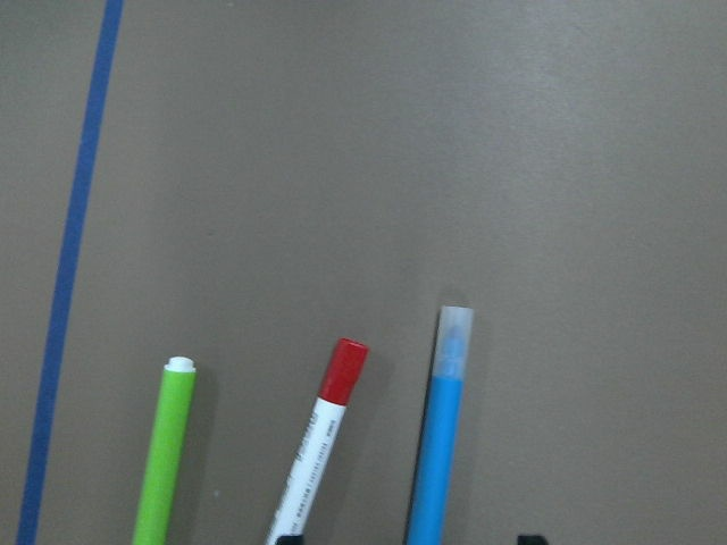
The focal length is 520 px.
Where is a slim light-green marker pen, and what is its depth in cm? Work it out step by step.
Position in the image: (177, 377)
Opposite edges: (148, 449), (181, 455)
Size in the image = sqrt((181 - 148)^2 + (455 - 449)^2) = 34 px
Real size: about 1.6 cm
Distance = focal length * real size / size in the image = 520 * 1.6 / 34 = 24.5 cm
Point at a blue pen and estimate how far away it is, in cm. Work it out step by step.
Position in the image: (456, 318)
Opposite edges: (424, 424), (455, 428)
Size in the image = sqrt((455 - 424)^2 + (428 - 424)^2) = 31 px
Real size: about 1.5 cm
Distance = focal length * real size / size in the image = 520 * 1.5 / 31 = 25.2 cm
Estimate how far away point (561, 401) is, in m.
0.260
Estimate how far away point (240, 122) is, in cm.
28.2
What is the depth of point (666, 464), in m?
0.255
